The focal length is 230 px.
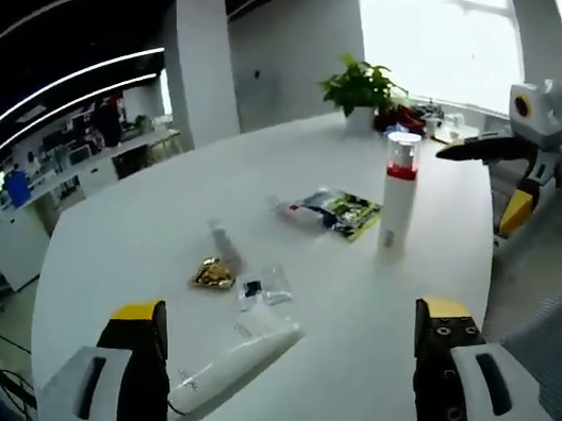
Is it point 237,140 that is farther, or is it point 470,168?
point 237,140

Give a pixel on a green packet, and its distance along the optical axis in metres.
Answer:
(348, 208), 0.403 metres

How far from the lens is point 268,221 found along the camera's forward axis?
1.326ft

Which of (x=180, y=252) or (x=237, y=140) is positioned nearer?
(x=180, y=252)

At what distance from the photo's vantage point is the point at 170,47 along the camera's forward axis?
1.993 meters

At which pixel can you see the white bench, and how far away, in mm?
(134, 232), 424 mm

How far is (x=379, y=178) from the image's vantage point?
1.679 feet

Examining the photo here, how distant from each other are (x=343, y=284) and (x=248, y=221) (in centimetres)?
21.4

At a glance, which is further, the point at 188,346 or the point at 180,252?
the point at 180,252

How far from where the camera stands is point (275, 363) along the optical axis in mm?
185

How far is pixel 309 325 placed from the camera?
219 mm

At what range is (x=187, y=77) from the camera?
2.134 meters

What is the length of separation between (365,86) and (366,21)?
5.546 ft

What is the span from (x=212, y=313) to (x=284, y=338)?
3.75 inches

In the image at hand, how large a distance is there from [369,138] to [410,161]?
70.3cm

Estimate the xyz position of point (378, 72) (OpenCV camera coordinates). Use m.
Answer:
(0.429, -0.609, 0.795)

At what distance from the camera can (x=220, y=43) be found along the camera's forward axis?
217.7 centimetres

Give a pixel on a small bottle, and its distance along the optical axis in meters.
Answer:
(221, 246), 0.315 meters

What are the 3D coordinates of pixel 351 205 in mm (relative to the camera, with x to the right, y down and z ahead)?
(133, -9, 411)

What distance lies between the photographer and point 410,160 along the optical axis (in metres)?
0.224

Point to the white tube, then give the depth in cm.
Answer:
[235,358], 18.7 cm
